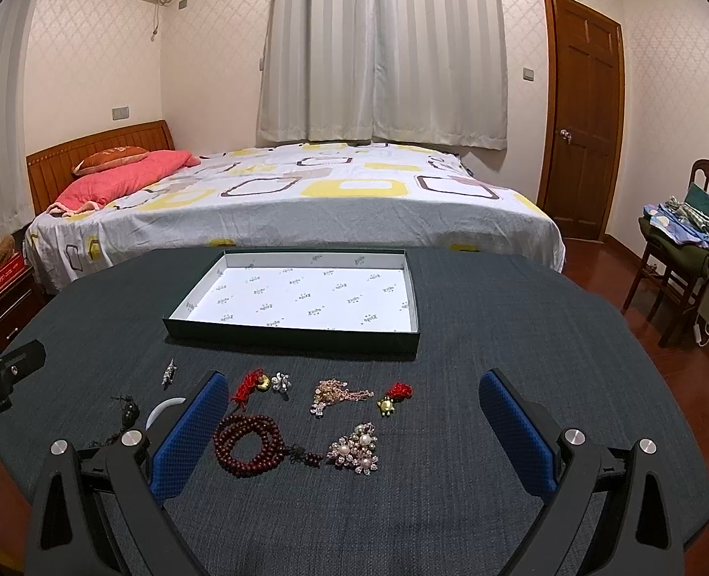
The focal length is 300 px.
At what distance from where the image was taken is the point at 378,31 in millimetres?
1420

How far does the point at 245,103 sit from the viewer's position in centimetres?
178.8

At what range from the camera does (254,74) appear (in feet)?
5.485

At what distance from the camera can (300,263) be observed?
52.1cm

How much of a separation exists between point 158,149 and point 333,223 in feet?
6.710

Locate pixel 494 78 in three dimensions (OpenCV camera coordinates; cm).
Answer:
(92.0, -137.6, 148.4)

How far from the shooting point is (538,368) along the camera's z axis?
31.0 cm

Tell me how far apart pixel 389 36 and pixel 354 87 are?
0.437 meters

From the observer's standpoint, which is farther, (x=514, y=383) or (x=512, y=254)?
(x=512, y=254)

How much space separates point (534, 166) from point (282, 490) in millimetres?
2378

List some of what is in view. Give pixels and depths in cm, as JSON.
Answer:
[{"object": "tray", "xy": [296, 340], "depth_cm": 33.8}, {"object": "dark grey cloth", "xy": [453, 488], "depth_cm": 20.2}, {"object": "beads", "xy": [249, 443], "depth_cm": 24.3}, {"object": "table", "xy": [502, 315], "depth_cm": 40.6}]

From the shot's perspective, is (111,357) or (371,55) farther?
(371,55)

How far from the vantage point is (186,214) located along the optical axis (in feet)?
2.305

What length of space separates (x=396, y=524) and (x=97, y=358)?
0.440 m

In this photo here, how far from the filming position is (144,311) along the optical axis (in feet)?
1.387

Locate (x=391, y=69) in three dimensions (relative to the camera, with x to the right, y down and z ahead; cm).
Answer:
(23.0, -137.4, 153.7)

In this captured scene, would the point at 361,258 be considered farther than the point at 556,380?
Yes

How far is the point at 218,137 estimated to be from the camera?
6.296 feet
